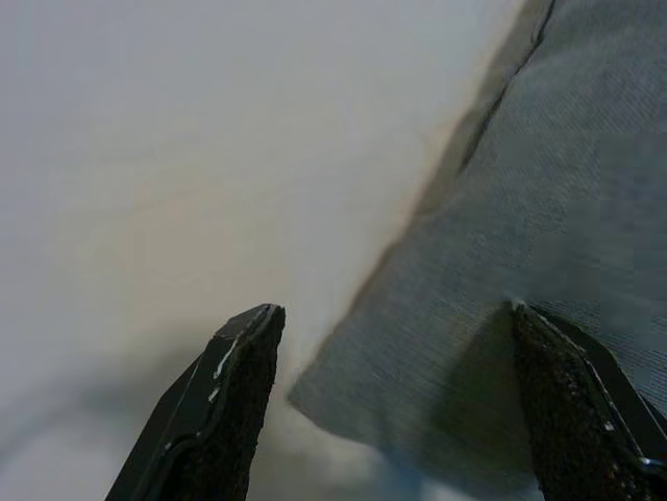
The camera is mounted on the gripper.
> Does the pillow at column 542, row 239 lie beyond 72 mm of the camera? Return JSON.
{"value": true}
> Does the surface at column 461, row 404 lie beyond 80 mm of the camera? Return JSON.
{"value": true}
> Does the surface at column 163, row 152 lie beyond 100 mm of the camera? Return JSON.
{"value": true}
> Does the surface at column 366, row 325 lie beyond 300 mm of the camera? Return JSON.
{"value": false}
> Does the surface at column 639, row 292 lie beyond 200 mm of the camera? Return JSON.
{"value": false}
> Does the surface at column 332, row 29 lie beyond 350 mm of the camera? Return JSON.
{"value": false}
